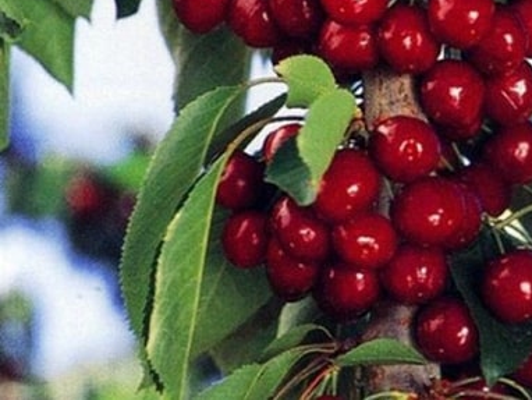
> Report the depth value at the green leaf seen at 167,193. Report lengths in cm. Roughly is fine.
83 cm
